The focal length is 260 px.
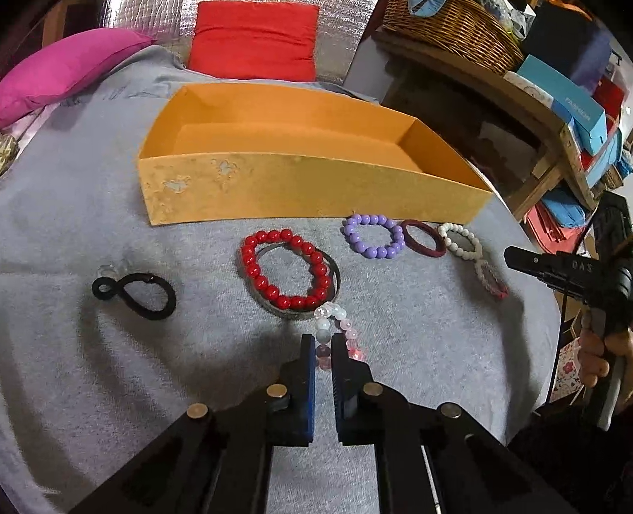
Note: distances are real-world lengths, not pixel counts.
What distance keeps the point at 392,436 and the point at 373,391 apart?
0.02 meters

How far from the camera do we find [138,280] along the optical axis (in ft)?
0.47

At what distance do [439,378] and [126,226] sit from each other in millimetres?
276

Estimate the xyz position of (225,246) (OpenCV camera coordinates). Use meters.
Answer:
(-0.067, -0.009, 0.179)

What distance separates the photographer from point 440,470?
40 millimetres

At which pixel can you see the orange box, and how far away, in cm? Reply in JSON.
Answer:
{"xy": [277, 190], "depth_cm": 18.5}

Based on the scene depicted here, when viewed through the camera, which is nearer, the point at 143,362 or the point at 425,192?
the point at 143,362

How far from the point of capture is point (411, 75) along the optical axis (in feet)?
2.77

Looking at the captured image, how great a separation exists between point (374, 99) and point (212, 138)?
0.57 metres

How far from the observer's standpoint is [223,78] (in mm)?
489

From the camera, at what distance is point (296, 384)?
0.246ft

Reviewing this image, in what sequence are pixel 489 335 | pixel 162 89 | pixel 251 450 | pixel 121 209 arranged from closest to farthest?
pixel 251 450 → pixel 121 209 → pixel 489 335 → pixel 162 89

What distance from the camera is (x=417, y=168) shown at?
1.174 ft

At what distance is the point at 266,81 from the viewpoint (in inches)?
20.28

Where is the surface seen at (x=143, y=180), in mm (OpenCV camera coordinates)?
(-111, -52, 131)

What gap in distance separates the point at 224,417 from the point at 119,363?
0.351ft

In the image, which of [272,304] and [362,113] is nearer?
[272,304]

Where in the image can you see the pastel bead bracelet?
(337, 329)

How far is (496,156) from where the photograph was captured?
0.67 meters
